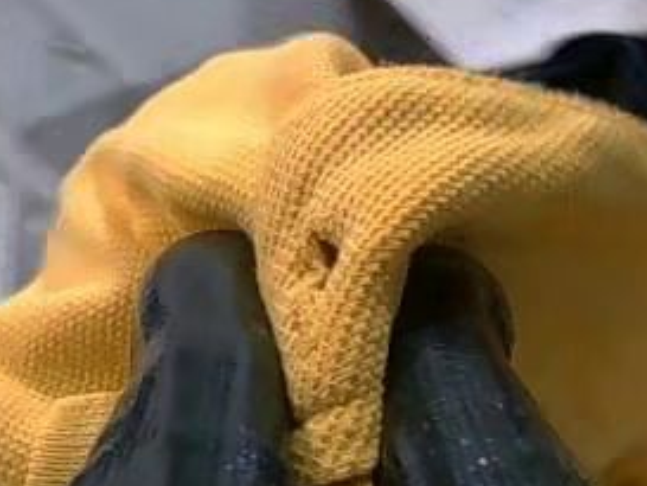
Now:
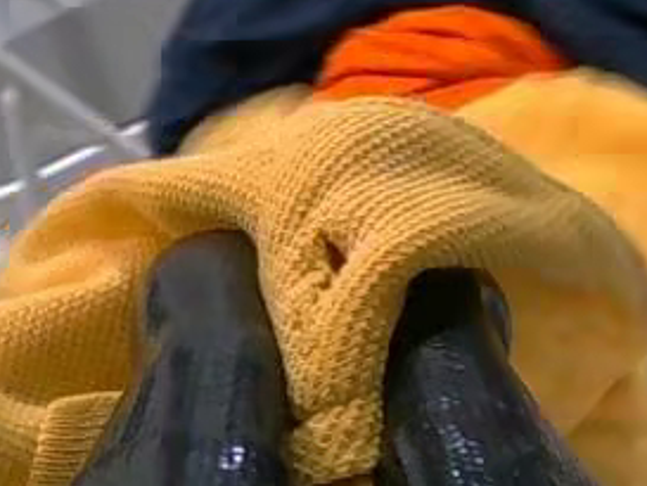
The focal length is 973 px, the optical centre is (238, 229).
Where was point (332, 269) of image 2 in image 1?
moved
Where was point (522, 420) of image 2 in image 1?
on the gripper
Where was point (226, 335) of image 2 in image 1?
on the gripper
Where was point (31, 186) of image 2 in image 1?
hidden
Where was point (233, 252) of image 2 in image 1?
on the gripper
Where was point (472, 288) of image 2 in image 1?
on the gripper
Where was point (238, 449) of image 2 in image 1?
on the gripper
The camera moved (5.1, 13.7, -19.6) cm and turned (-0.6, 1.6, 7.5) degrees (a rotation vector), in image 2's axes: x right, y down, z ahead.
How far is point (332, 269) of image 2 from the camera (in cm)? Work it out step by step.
Same point in image 1: it moved, so can't triangulate
Depth ≈ 7.7 cm
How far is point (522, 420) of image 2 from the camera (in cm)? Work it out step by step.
Same point in image 1: it moves with the camera, so can't triangulate
Depth ≈ 6.5 cm
